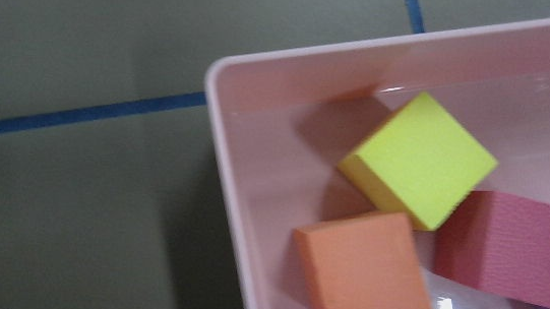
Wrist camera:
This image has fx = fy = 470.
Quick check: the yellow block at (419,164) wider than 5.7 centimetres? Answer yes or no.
Yes.
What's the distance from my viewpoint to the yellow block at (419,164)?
Close to 0.291 metres.
